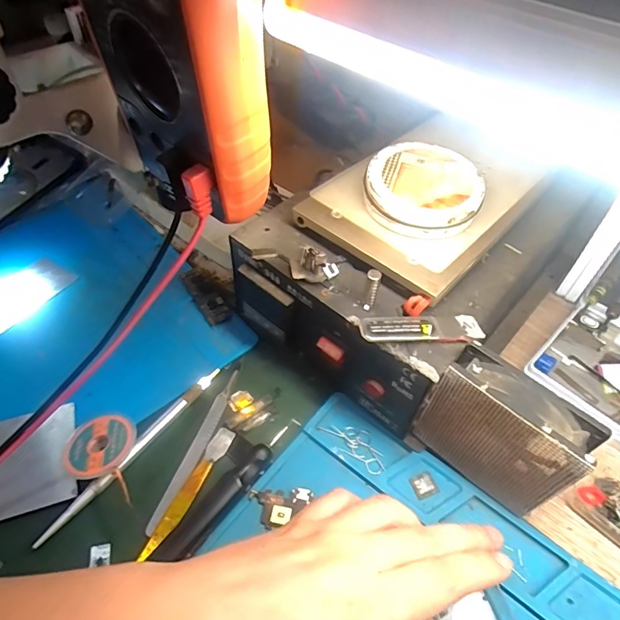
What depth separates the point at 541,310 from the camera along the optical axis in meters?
0.388

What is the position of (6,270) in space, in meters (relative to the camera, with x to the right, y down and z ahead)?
(-0.263, -0.034, 0.392)

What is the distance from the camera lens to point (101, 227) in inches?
16.41

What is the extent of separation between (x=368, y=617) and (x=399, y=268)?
17.3 centimetres

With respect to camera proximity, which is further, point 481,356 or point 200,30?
point 481,356

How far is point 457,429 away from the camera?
0.879 feet

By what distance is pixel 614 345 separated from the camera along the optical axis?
36.9 centimetres

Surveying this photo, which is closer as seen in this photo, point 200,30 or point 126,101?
point 200,30

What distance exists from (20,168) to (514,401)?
1.593 ft

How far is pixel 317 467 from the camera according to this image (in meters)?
0.295

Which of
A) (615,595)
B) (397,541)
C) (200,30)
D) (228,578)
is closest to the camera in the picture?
(200,30)

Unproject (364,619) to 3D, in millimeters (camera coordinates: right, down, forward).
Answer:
(21, 122, 178)

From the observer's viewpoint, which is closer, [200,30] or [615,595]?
[200,30]

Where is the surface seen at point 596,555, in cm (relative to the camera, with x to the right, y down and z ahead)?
(17.1, 14.6, 27.0)

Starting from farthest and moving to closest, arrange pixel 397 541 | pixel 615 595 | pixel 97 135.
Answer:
pixel 97 135, pixel 615 595, pixel 397 541

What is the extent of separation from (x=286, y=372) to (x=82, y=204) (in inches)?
10.37

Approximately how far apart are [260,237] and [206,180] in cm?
9.2

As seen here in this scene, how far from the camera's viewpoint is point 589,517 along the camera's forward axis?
0.924 ft

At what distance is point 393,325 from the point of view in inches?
10.09

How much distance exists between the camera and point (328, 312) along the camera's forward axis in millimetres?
275

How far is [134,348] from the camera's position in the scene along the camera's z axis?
0.350 m

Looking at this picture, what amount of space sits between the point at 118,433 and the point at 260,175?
7.30 inches

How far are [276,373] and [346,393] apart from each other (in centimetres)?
5.7
